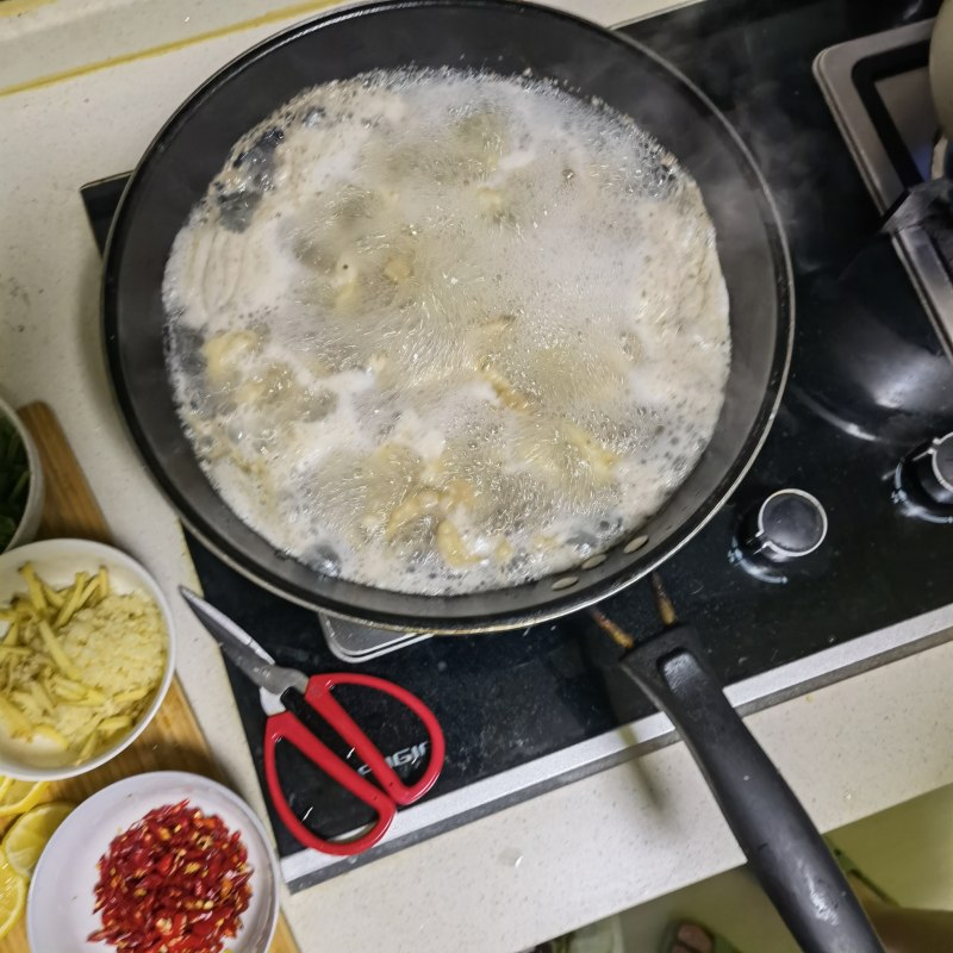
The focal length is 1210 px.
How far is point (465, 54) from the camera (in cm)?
64.9
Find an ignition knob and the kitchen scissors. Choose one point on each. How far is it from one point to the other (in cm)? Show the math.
Ignition knob: at (782, 529), depth ≈ 63.5 cm
Kitchen scissors: at (305, 720), depth ≈ 62.5 cm
Gap in the image plane ≈ 26.7 cm
Depth gap = 63.5 − 62.5 = 1.0 cm
Straight-line distance = √(gap in the image plane² + depth gap²) = √(26.7² + 1.0²) = 26.7 cm
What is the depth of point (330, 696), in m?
0.621
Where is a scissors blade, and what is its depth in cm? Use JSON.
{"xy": [244, 648], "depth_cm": 61.4}
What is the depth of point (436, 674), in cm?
63.6
